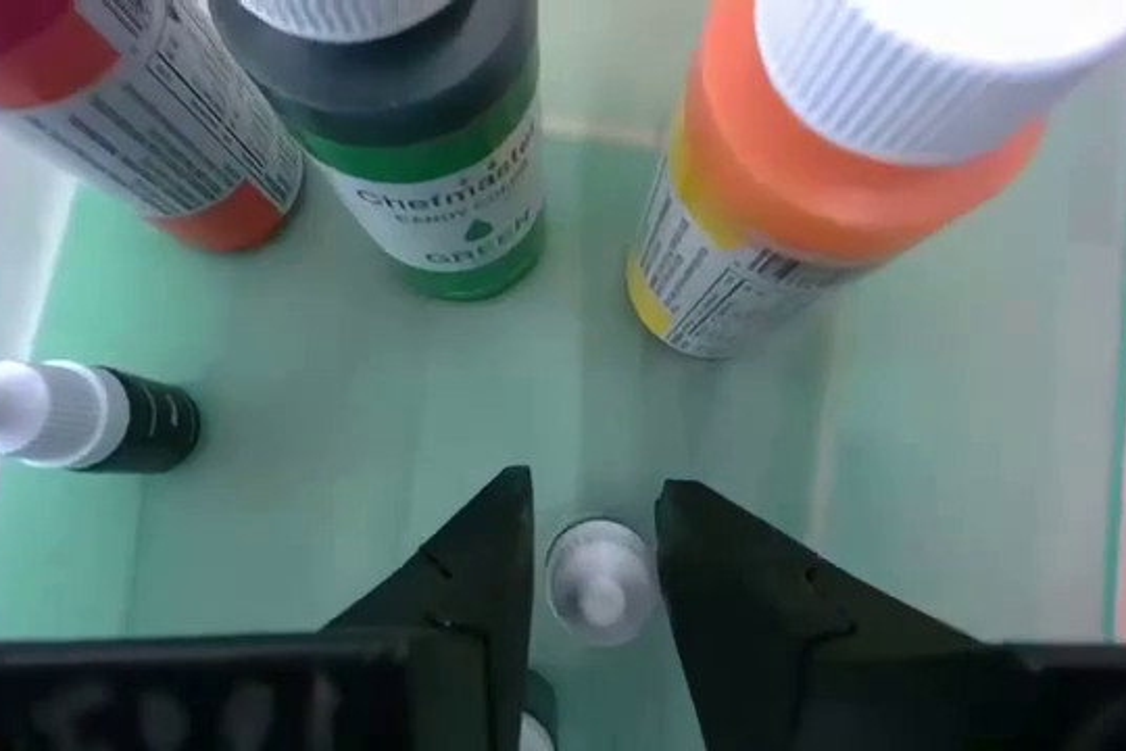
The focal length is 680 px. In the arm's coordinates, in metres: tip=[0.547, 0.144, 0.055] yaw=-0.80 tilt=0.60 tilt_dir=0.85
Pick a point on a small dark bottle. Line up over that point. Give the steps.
Small dark bottle: pixel (78, 418)
Spot straight below the gripper: (600, 508)
Gap right in the picture ≈ -0.083 m
Gap up in the picture ≈ 0.012 m
Picture right, in the arm's axes = (cos(yaw), sin(yaw)) = (cos(-0.80), sin(-0.80)) = (0.697, -0.717)
Picture up, in the arm's axes = (-sin(yaw), cos(yaw)) = (0.717, 0.697)
Move = gap right · picture right + gap up · picture up = -0.083 · (0.697, -0.717) + 0.012 · (0.717, 0.697) = (-0.049, 0.068) m
New position = tip + move = (0.547, 0.144) + (-0.049, 0.068) = (0.498, 0.212) m
Length of the move = √((-0.049)² + 0.068²) = 0.084 m
Lined up before moving (within 0.02 m)? 0.084 ≥ 0.02, so no
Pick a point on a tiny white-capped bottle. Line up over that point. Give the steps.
Tiny white-capped bottle: pixel (597, 574)
Spot straight below the gripper: (600, 508)
Gap right in the picture ≈ -0.001 m
Gap up in the picture ≈ -0.011 m
Picture right, in the arm's axes = (cos(yaw), sin(yaw)) = (cos(-0.80), sin(-0.80)) = (0.697, -0.717)
Picture up, in the arm's axes = (-sin(yaw), cos(yaw)) = (0.717, 0.697)
Move = gap right · picture right + gap up · picture up = -0.001 · (0.697, -0.717) + (-0.011) · (0.717, 0.697) = (-0.009, -0.007) m
New position = tip + move = (0.547, 0.144) + (-0.009, -0.007) = (0.538, 0.137) m
Length of the move = √((-0.009)² + (-0.007)²) = 0.011 m
Lined up before moving (within 0.02 m)? 0.011 < 0.02, so yes
